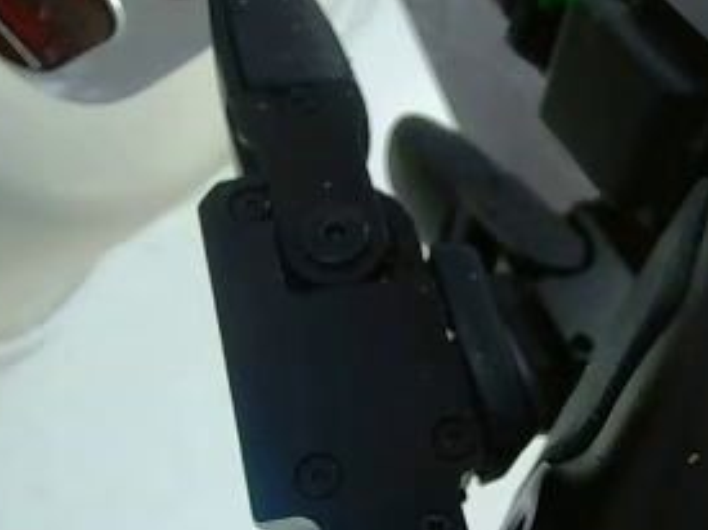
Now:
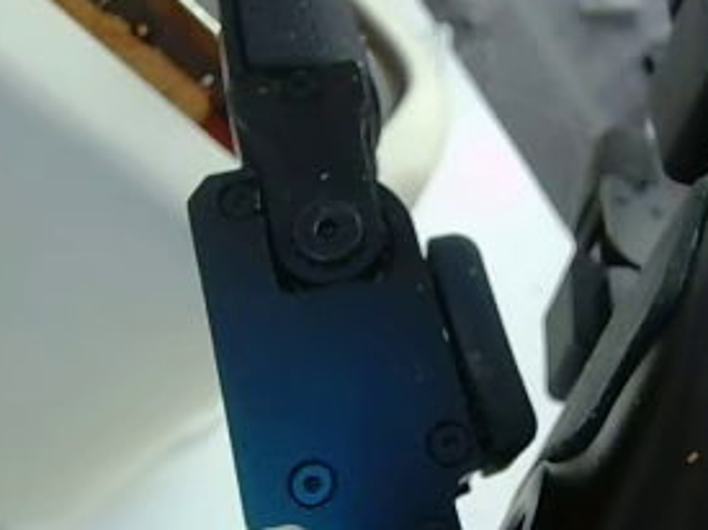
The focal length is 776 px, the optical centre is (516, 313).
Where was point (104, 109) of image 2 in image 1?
out of view
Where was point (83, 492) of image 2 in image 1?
out of view
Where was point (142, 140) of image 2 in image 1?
out of view
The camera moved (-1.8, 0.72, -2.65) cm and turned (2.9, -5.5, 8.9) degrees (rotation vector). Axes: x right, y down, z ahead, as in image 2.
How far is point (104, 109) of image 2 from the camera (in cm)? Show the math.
Match in image 1: out of view, so can't triangulate
Estimated depth ~ 13.0 cm
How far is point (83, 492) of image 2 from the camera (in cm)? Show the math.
Match in image 1: out of view, so can't triangulate
Estimated depth ~ 21.5 cm
